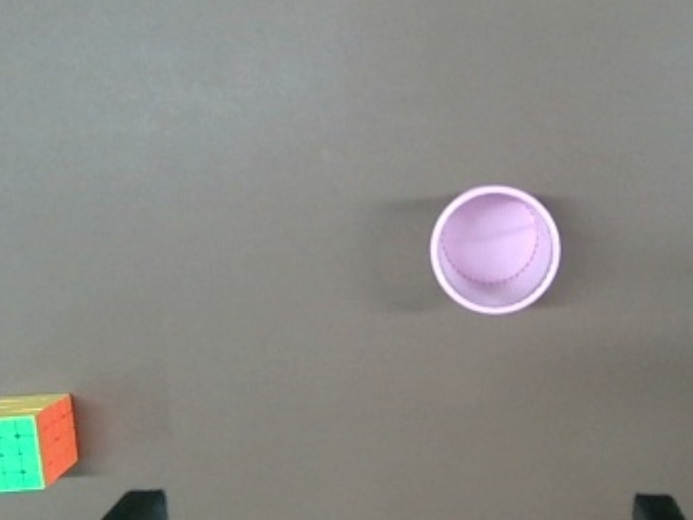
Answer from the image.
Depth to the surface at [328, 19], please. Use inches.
Its depth is about 24.8 inches.
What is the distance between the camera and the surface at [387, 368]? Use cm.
66.3 centimeters or so.
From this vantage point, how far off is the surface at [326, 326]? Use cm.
Roughly 66.5 centimeters from the viewpoint.
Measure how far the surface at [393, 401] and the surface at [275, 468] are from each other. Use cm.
That's roughly 11.7 centimeters.
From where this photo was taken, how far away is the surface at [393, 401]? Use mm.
The camera is 666 millimeters from the surface at [393, 401].
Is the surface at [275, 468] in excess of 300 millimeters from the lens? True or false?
true
